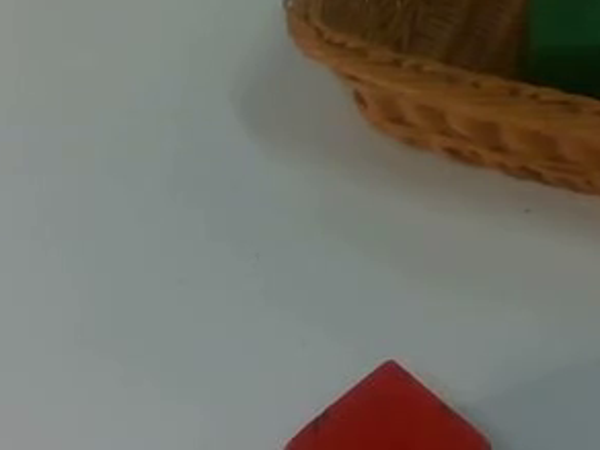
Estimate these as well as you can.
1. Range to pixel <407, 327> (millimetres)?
Looks like 496 millimetres.
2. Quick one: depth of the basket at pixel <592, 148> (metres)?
Estimated at 0.498 metres.
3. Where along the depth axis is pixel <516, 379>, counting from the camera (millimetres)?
It's roughly 475 millimetres from the lens.
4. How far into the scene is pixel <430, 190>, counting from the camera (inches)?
The depth is 21.5 inches.
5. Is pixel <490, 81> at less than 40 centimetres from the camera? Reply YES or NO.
NO.
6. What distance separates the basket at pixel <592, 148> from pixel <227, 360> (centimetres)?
The distance is about 16.7 centimetres.
